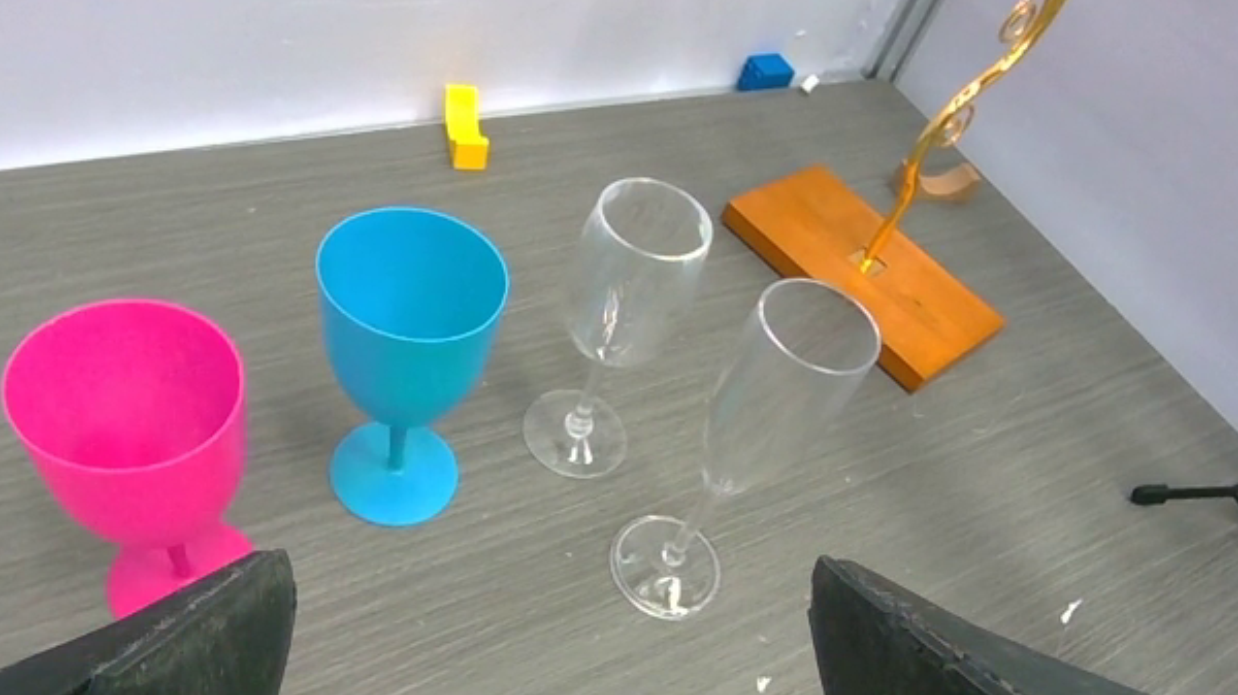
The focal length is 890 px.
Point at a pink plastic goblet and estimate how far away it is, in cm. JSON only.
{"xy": [124, 382], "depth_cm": 37.9}
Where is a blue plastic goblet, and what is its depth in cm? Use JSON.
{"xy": [409, 269], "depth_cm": 43.5}
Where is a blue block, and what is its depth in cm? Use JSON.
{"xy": [768, 73], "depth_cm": 86.2}
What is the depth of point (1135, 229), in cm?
77.4
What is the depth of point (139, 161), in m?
0.63
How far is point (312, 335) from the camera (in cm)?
57.4
